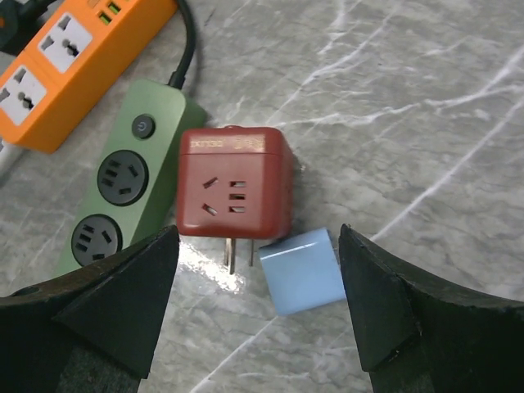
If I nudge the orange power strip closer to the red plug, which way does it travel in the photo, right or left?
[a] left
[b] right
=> b
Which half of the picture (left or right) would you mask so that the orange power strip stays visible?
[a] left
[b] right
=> b
